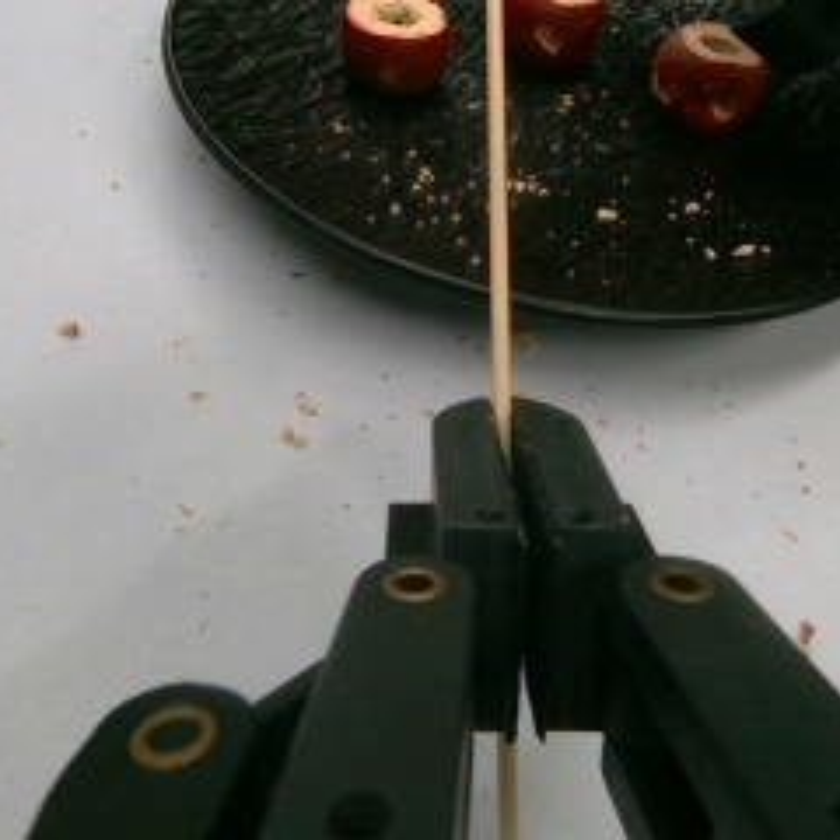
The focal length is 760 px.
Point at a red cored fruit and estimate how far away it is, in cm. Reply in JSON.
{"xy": [411, 57], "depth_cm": 19.4}
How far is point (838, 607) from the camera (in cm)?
14.1
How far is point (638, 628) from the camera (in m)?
0.066
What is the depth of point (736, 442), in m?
0.161
